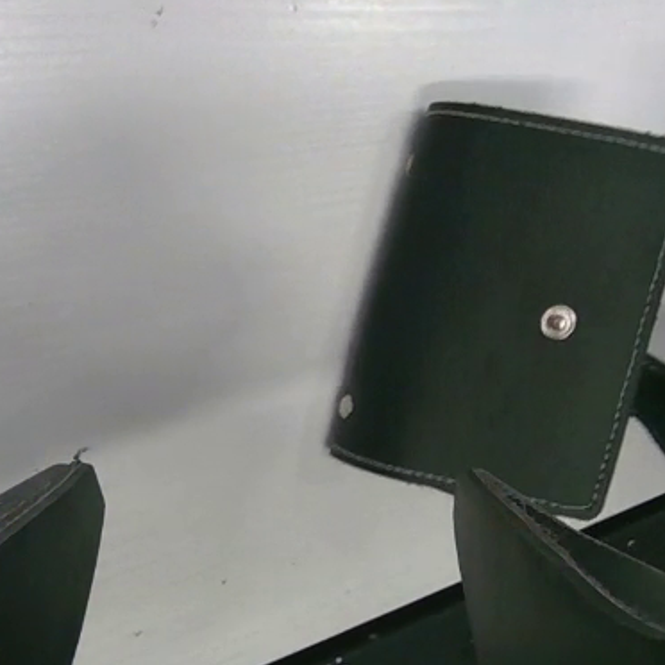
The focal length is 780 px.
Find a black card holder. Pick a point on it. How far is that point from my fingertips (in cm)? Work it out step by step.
Where the fingertips would meet: pixel (273, 481), depth ≈ 14.9 cm
Black card holder: pixel (517, 283), depth ≈ 20.8 cm
Forward = object depth - fingertip depth = 20.8 - 14.9 = 5.9 cm
Right of the fingertips ≈ 6.3 cm
Down from the fingertips ≈ -4.7 cm
Straight-line distance = √(forward² + right² + down²) = √(5.9² + 6.3² + (-4.7)²) = 9.8 cm
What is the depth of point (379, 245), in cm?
22.8
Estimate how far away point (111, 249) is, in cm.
19.1
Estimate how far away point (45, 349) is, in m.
0.191
